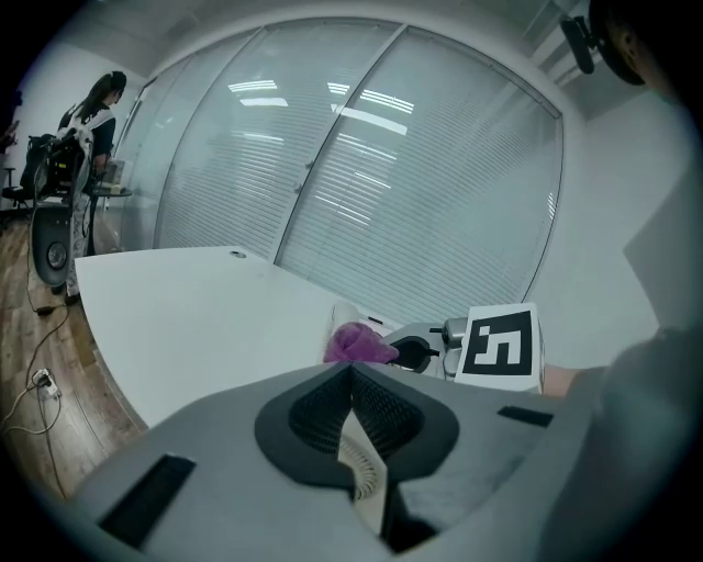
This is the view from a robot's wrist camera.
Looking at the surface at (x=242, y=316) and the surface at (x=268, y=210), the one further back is the surface at (x=268, y=210).
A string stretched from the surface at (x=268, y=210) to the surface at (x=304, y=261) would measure 0.28 m.
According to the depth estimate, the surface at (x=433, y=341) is 0.17 m from the camera.
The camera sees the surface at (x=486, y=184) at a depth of 0.52 m.
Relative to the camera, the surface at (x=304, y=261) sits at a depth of 0.68 m.
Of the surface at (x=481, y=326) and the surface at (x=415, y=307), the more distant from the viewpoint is the surface at (x=415, y=307).
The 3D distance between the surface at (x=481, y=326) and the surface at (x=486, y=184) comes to 0.73 m.
